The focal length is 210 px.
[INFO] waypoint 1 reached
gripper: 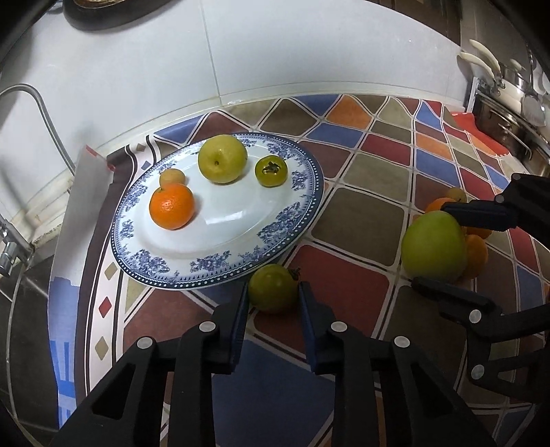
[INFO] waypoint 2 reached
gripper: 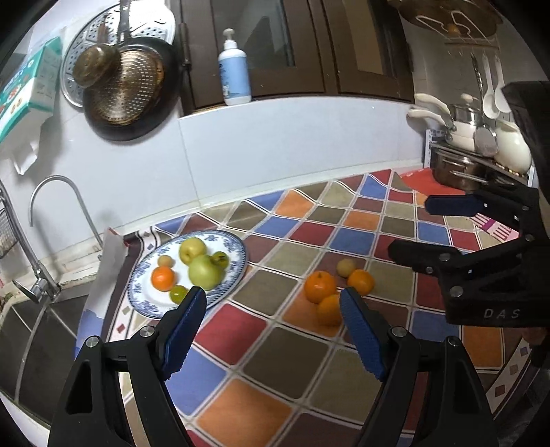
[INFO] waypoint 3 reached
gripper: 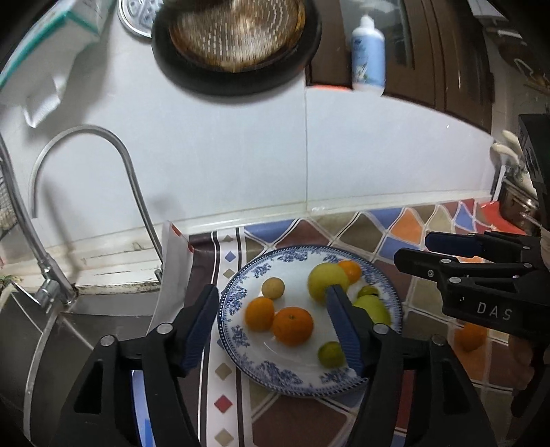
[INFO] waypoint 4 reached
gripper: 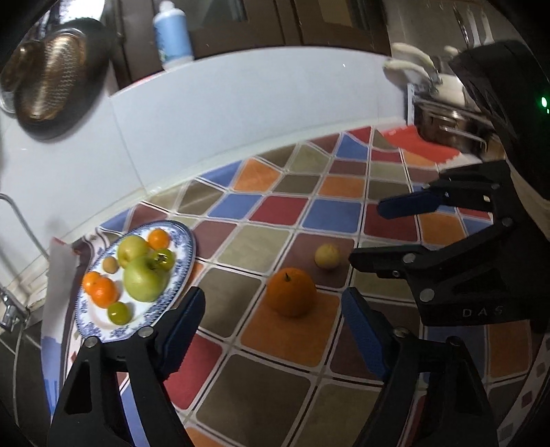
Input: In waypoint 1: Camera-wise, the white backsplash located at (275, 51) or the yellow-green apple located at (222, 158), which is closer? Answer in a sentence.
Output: Measured from the camera, the closer of the white backsplash located at (275, 51) and the yellow-green apple located at (222, 158) is the yellow-green apple.
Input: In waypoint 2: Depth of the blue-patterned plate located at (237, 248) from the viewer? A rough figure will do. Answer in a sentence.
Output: Seen from the camera, the blue-patterned plate located at (237, 248) lies at a depth of 35 centimeters.
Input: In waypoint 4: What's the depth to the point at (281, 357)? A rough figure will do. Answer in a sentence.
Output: The point at (281, 357) is at a depth of 14 centimeters.
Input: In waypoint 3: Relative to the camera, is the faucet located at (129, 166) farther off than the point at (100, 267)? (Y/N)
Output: N
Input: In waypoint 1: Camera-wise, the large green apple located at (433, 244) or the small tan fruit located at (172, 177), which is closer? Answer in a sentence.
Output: Measured from the camera, the closer of the large green apple located at (433, 244) and the small tan fruit located at (172, 177) is the large green apple.
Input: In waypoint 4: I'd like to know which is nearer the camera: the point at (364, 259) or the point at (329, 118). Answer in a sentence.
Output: Of the point at (364, 259) and the point at (329, 118), nearest the camera position is the point at (364, 259).
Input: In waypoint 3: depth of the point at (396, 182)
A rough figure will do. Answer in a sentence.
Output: The estimated depth of the point at (396, 182) from the camera is 36 centimeters.
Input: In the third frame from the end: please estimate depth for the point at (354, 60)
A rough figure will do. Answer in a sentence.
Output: In camera coordinates, the point at (354, 60) has a depth of 43 centimeters.
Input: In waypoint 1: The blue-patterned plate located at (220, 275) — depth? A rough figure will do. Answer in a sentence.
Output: The distance from the camera to the blue-patterned plate located at (220, 275) is 13 centimeters.
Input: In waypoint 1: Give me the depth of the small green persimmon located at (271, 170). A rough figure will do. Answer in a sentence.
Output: The small green persimmon located at (271, 170) appears at a camera distance of 18 centimeters.
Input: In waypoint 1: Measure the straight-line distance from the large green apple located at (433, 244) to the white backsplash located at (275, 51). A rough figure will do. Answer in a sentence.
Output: The estimated distance from the white backsplash located at (275, 51) to the large green apple located at (433, 244) is 33 centimeters.
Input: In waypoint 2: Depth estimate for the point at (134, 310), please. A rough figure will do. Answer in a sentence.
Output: The camera sees the point at (134, 310) at a depth of 27 centimeters.
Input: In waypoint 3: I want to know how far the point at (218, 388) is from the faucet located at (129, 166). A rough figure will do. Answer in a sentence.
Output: The distance from the point at (218, 388) to the faucet located at (129, 166) is 24 centimeters.
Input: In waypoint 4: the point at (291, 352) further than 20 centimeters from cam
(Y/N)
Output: N
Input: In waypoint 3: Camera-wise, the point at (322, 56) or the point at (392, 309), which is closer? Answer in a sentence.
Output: Comparing how far the point at (322, 56) and the point at (392, 309) are from the camera, the nearer is the point at (392, 309).
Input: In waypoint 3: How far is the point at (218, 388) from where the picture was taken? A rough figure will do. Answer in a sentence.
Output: The depth of the point at (218, 388) is 16 centimeters.
